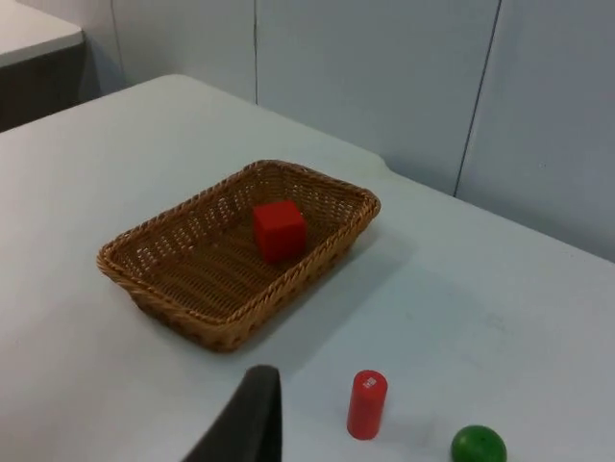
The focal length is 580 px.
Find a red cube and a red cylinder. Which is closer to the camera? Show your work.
Red cube: pixel (281, 230), depth ~ 64.0 cm
Red cylinder: pixel (370, 385), depth ~ 48.1 cm
Depths: 48.1 < 64.0
Closer: red cylinder
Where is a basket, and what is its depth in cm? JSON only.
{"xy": [190, 267], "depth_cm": 66.3}
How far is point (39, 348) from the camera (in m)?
0.579
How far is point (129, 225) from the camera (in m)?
0.743
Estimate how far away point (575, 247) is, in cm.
74.3
